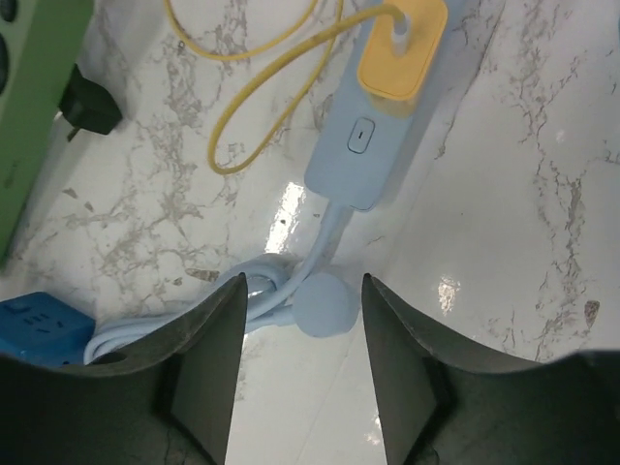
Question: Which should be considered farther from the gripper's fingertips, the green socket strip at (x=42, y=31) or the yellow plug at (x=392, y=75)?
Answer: green socket strip

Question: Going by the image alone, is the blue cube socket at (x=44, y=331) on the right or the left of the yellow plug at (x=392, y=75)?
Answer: left

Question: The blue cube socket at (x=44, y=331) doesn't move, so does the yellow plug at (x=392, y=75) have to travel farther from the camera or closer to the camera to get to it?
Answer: farther

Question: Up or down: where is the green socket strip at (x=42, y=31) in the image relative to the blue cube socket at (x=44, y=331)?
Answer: up

